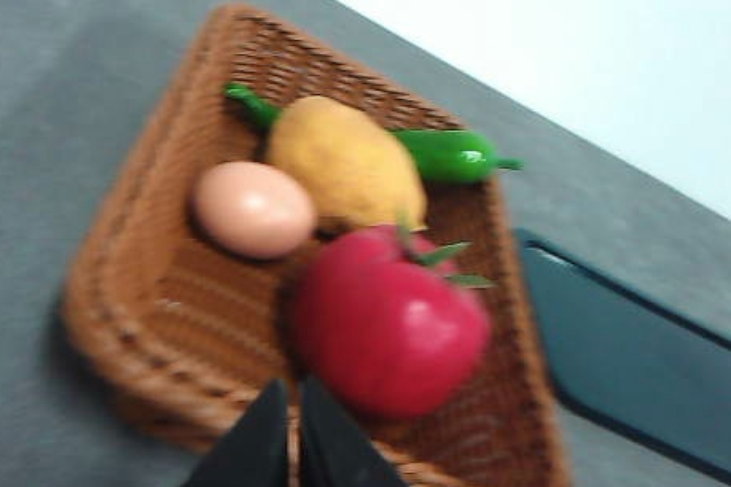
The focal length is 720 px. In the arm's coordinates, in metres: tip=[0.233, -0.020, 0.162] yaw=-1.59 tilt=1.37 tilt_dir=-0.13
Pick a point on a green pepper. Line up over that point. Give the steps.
Green pepper: at (449, 151)
Where the gripper would land: below the picture
Offset right in the picture ~ 0.129 m
Offset up in the picture ~ 0.286 m
Picture right, in the arm's axes = (cos(yaw), sin(yaw)) = (cos(-1.59), sin(-1.59)) = (-0.019, -1.000)
Picture up, in the arm's axes = (-sin(yaw), cos(yaw)) = (1.000, -0.019)
Move = offset right * picture right + offset up * picture up = 0.129 * (-0.019, -1.000) + 0.286 * (1.000, -0.019) = (0.284, -0.134) m
Goal = tip + move = (0.233, -0.020) + (0.284, -0.134) = (0.517, -0.154) m
Distance to move = sqrt(0.284**2 + (-0.134)**2) = 0.314 m
Already lined up (within 0.02 m)? 0.314 >= 0.02, so no
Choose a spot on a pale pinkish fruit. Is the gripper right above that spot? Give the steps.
Pale pinkish fruit: at (252, 207)
Where the gripper would land: below the picture
Offset right in the picture ~ 0.020 m
Offset up in the picture ~ 0.189 m
Picture right, in the arm's axes = (cos(yaw), sin(yaw)) = (cos(-1.59), sin(-1.59)) = (-0.019, -1.000)
Picture up, in the arm's axes = (-sin(yaw), cos(yaw)) = (1.000, -0.019)
Move = offset right * picture right + offset up * picture up = 0.020 * (-0.019, -1.000) + 0.189 * (1.000, -0.019) = (0.189, -0.024) m
Goal = tip + move = (0.233, -0.020) + (0.189, -0.024) = (0.422, -0.044) m
Distance to move = sqrt(0.189**2 + (-0.024)**2) = 0.191 m
Lined up (within 0.02 m)? 0.191 >= 0.02, so no
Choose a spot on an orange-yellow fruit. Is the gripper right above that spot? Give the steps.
Orange-yellow fruit: at (349, 159)
Where the gripper would land: below the picture
Offset right in the picture ~ 0.061 m
Offset up in the picture ~ 0.230 m
Picture right, in the arm's axes = (cos(yaw), sin(yaw)) = (cos(-1.59), sin(-1.59)) = (-0.019, -1.000)
Picture up, in the arm's axes = (-sin(yaw), cos(yaw)) = (1.000, -0.019)
Move = offset right * picture right + offset up * picture up = 0.061 * (-0.019, -1.000) + 0.230 * (1.000, -0.019) = (0.229, -0.065) m
Goal = tip + move = (0.233, -0.020) + (0.229, -0.065) = (0.462, -0.085) m
Distance to move = sqrt(0.229**2 + (-0.065)**2) = 0.238 m
Lined up (within 0.02 m)? 0.238 >= 0.02, so no
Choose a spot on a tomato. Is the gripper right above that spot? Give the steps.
Tomato: at (389, 327)
Where the gripper would land: below the picture
Offset right in the picture ~ 0.071 m
Offset up in the picture ~ 0.115 m
Picture right, in the arm's axes = (cos(yaw), sin(yaw)) = (cos(-1.59), sin(-1.59)) = (-0.019, -1.000)
Picture up, in the arm's axes = (-sin(yaw), cos(yaw)) = (1.000, -0.019)
Move = offset right * picture right + offset up * picture up = 0.071 * (-0.019, -1.000) + 0.115 * (1.000, -0.019) = (0.114, -0.073) m
Goal = tip + move = (0.233, -0.020) + (0.114, -0.073) = (0.347, -0.093) m
Distance to move = sqrt(0.114**2 + (-0.073)**2) = 0.135 m
Lined up (within 0.02 m)? 0.135 >= 0.02, so no
